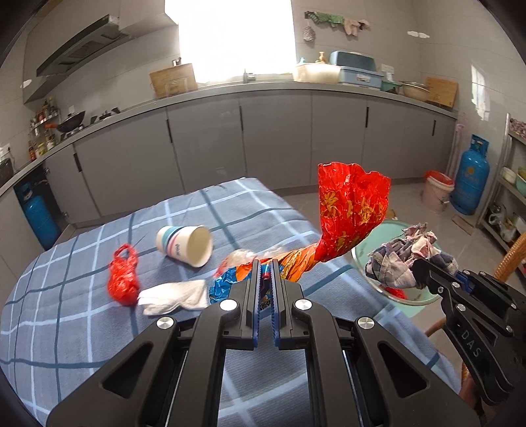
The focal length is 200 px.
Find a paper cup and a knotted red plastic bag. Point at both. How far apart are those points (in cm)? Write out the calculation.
Paper cup: at (189, 245), depth ≈ 29.4 cm
Knotted red plastic bag: at (123, 283), depth ≈ 23.7 cm
Offset in the image plane ≈ 11.0 cm
Depth offset = 29.4 − 23.7 = 5.7 cm
Total distance = √(offset in the image plane² + depth offset²) = √(11.0² + 5.7²) = 12.4 cm
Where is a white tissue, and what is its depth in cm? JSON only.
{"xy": [163, 298], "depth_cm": 24.7}
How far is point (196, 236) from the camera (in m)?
0.31
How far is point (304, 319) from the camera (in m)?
0.07
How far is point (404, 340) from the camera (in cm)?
17.3
